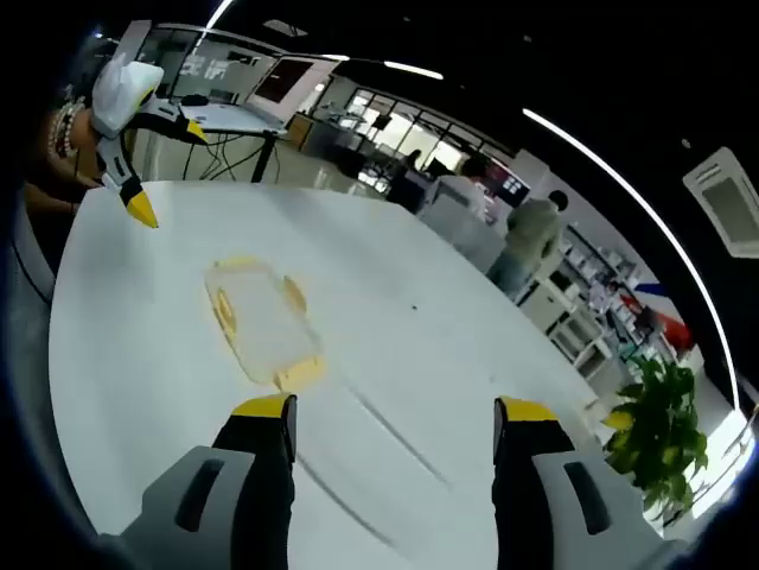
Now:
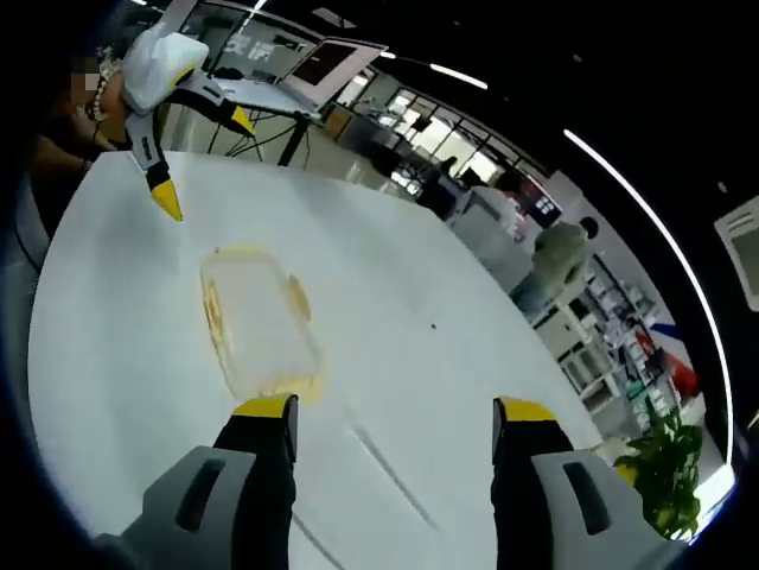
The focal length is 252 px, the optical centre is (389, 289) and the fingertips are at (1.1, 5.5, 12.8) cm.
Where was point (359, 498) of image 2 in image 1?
[371, 457]
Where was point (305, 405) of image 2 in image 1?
[311, 384]
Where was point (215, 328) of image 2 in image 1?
[228, 326]
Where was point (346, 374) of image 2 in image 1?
[344, 353]
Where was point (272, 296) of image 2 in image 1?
[270, 296]
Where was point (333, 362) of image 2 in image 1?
[332, 345]
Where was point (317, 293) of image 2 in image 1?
[310, 291]
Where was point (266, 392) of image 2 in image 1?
[280, 374]
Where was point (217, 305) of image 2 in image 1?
[229, 307]
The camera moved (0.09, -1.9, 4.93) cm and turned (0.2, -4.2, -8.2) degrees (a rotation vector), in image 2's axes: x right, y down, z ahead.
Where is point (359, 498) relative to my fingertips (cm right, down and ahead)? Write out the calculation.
Match in image 1: (371, 457)
Lens distortion: too large to triangulate
Depth by eye ≈ 17.0 cm
Right of the camera ≈ -2.7 cm
Down from the camera ≈ 19.2 cm
Offset = (right, down, depth) - fingertips = (-2.7, 19.2, 17.0) - (1.1, 5.5, 12.8) = (-3.8, 13.7, 4.2) cm
Between the fingers? no
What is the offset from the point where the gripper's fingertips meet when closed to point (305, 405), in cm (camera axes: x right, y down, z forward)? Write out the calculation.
Match in image 1: (311, 384)
Lens distortion: too large to triangulate
Depth by eye ≈ 21.2 cm
Right of the camera ≈ -8.0 cm
Down from the camera ≈ 11.1 cm
Offset = (right, down, depth) - fingertips = (-8.0, 11.1, 21.2) - (1.1, 5.5, 12.8) = (-9.1, 5.6, 8.4) cm
Between the fingers? no
